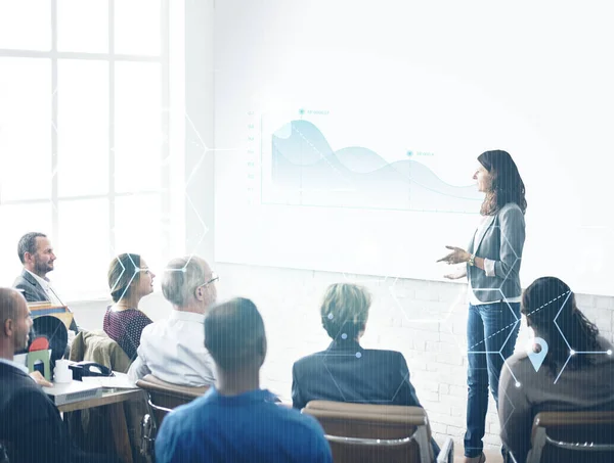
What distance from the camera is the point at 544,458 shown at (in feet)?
8.23

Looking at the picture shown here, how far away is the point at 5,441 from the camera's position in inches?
96.7

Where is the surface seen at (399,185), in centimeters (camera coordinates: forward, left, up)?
(477, -50, 25)

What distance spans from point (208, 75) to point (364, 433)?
3494mm

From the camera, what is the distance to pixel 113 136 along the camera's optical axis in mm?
5168

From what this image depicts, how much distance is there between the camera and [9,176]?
470 centimetres

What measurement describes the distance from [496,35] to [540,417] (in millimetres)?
2445

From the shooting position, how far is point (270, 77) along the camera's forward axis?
5238 mm

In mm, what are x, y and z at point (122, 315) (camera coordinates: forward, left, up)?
(3645, 761, -346)

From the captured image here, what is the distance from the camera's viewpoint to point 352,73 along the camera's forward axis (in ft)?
16.1

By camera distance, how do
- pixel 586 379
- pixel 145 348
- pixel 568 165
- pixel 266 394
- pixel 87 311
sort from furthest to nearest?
pixel 87 311
pixel 568 165
pixel 145 348
pixel 586 379
pixel 266 394

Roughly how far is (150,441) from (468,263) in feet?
5.76

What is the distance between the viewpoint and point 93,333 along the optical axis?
3.62m

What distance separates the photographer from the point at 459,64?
14.8ft

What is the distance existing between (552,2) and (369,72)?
106cm

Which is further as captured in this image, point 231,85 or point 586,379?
point 231,85

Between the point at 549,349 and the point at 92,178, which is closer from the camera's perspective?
the point at 549,349

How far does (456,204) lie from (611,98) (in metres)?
0.93

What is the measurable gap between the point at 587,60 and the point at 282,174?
6.17 feet

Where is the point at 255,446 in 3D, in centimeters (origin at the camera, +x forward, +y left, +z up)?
(172, 10, -42)

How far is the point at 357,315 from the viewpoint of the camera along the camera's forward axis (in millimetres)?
2939

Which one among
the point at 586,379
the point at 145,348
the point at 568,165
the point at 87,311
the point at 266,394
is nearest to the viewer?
the point at 266,394

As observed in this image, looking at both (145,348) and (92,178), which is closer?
(145,348)
